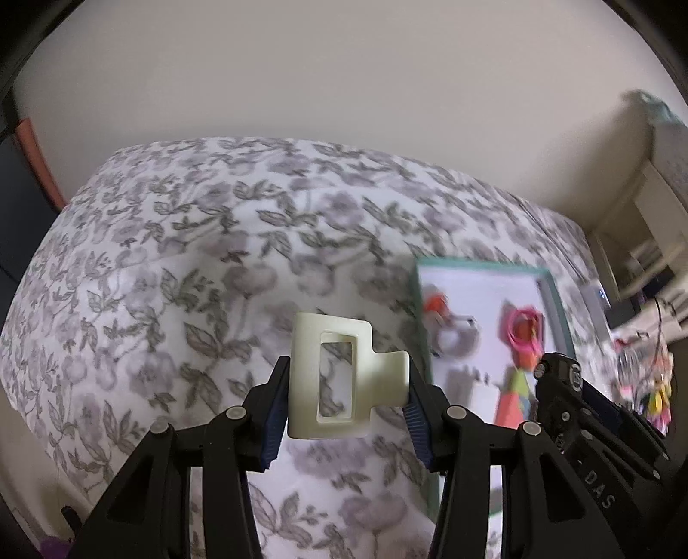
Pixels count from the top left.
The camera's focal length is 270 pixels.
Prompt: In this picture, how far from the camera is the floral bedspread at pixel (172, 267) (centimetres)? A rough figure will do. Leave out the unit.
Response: 28

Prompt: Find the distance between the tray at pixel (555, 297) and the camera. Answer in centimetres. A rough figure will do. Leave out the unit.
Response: 29

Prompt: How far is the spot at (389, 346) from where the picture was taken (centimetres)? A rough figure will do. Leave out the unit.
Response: 27

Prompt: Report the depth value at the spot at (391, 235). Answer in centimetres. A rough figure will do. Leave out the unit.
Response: 34

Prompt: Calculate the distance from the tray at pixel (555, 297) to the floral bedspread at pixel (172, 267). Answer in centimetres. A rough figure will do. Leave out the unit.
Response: 52

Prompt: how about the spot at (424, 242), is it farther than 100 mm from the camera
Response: yes

